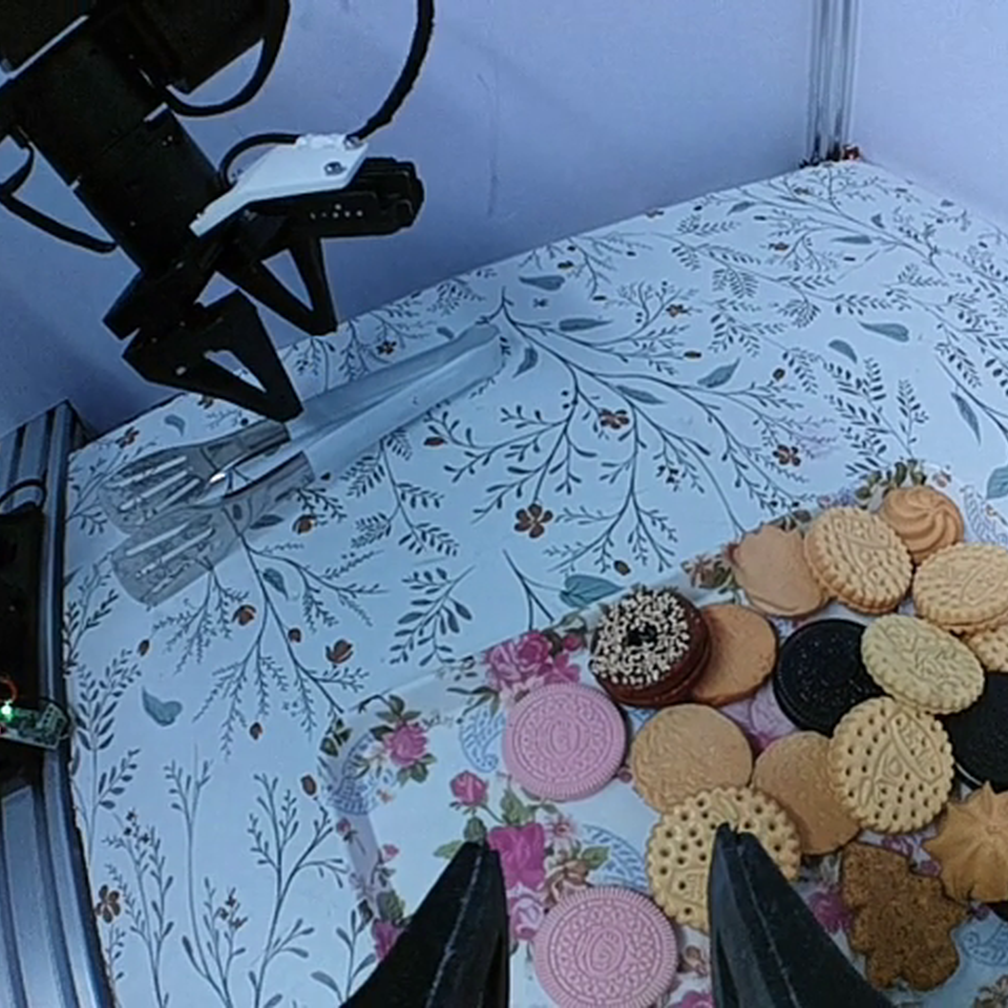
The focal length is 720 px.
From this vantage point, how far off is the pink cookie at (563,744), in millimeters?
241 mm
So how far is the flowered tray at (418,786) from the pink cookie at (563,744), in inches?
2.2 in
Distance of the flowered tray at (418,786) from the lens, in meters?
0.240 m
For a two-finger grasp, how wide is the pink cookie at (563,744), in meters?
0.043 m
